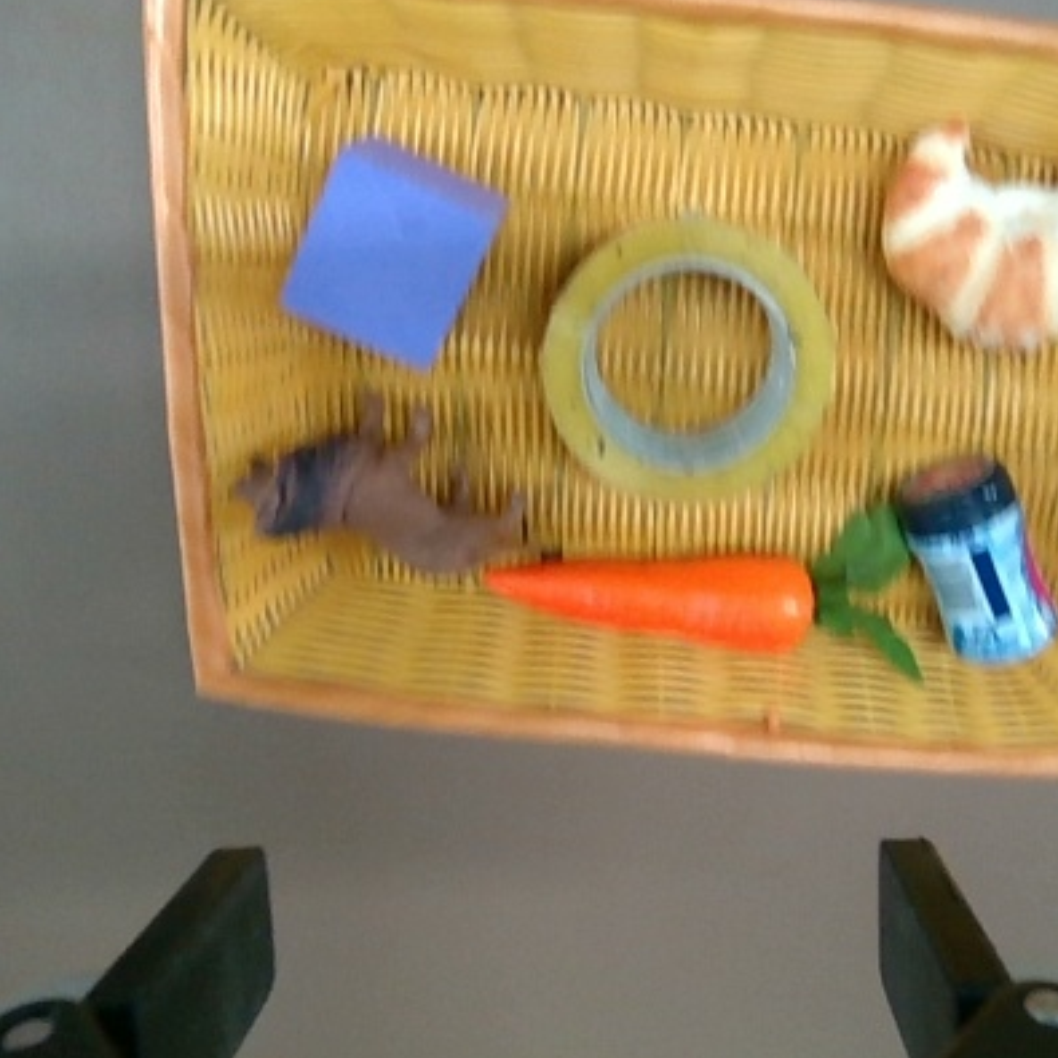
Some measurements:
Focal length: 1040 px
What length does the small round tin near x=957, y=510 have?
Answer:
~88 mm
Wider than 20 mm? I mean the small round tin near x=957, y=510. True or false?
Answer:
true
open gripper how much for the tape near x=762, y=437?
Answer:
~112 mm
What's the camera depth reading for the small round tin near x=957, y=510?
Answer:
~421 mm
